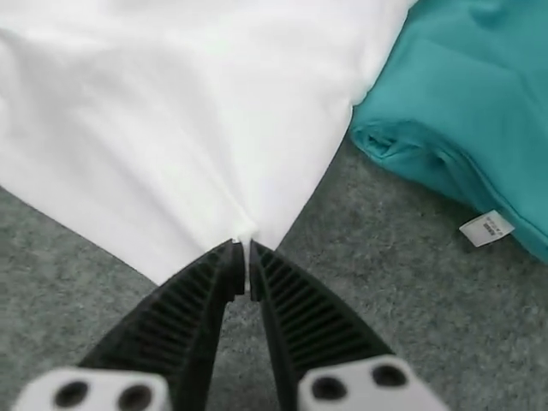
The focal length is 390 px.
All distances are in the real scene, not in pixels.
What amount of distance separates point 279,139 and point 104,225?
0.274 ft

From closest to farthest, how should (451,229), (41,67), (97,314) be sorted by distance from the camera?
(41,67), (97,314), (451,229)

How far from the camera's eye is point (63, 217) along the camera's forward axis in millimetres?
164

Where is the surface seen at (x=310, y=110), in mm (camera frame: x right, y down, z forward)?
(17, -39, 166)

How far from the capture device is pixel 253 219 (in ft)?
0.531

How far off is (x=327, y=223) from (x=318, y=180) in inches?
0.98

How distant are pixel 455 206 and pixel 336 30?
0.341 feet

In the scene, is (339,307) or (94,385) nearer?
(94,385)

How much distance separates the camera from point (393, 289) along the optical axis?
198mm

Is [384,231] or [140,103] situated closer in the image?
[140,103]

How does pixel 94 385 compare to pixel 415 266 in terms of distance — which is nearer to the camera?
pixel 94 385

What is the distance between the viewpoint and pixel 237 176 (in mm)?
162

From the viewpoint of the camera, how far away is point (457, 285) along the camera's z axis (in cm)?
20.5

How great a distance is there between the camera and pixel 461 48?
15.5 centimetres

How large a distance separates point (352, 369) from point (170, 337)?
40mm

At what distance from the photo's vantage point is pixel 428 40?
0.515 ft

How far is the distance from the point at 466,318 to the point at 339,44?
156mm

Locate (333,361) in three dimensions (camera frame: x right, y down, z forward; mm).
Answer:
(13, 34, 82)

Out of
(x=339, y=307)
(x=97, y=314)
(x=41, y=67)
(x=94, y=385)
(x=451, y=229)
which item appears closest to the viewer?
(x=94, y=385)

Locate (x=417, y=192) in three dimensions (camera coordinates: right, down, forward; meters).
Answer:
(0.072, -0.004, 0.190)

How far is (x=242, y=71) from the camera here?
0.161 metres

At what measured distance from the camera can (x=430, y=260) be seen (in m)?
0.199

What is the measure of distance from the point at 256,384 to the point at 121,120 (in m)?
0.140
